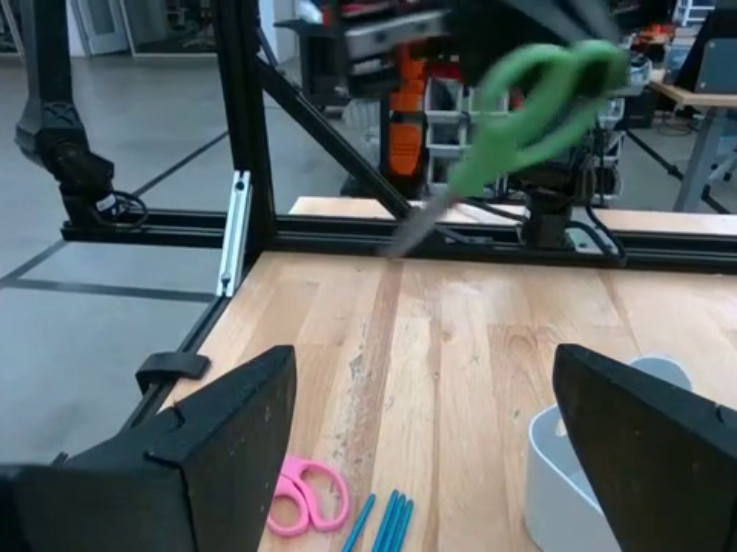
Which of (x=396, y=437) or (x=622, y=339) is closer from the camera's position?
(x=396, y=437)

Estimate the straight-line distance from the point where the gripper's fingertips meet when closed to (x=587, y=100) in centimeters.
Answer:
13.0

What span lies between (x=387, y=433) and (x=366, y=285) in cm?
21.7

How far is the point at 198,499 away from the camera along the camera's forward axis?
62 mm

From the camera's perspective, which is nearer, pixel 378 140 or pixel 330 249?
pixel 330 249

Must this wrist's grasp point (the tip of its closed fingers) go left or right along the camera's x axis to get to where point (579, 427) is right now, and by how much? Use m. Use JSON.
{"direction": "right", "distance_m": 0.028}

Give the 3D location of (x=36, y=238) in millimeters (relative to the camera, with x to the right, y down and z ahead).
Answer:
(-1782, -201, 2674)

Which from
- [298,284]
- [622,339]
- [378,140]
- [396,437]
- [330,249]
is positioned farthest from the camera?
[378,140]

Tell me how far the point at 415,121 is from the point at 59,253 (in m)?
1.93

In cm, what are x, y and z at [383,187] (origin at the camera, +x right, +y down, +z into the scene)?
(1.7, -10.4, 58.9)

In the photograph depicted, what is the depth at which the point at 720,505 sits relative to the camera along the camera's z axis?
6.1cm

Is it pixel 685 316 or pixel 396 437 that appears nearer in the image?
pixel 396 437

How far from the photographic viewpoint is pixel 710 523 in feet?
0.20

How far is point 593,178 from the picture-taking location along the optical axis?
22.31 inches

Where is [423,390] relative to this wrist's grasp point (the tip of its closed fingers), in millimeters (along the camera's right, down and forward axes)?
(35, 79, 318)

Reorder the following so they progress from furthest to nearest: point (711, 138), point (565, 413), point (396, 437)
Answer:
point (711, 138) > point (396, 437) > point (565, 413)

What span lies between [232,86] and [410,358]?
0.35 metres

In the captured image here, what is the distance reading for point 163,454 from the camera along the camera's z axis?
0.198ft

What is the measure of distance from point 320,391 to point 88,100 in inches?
227.77

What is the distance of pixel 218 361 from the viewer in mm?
462

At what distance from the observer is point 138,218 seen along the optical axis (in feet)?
2.27

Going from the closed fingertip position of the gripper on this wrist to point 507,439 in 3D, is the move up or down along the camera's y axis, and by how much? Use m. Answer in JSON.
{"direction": "down", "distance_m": 0.107}

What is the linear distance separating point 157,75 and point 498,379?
6.36m

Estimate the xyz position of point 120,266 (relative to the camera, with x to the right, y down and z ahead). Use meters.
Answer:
(-1.194, -0.047, 2.405)

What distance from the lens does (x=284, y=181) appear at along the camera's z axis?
307.5 cm

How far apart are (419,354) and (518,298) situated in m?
0.15

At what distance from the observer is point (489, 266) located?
0.60 meters
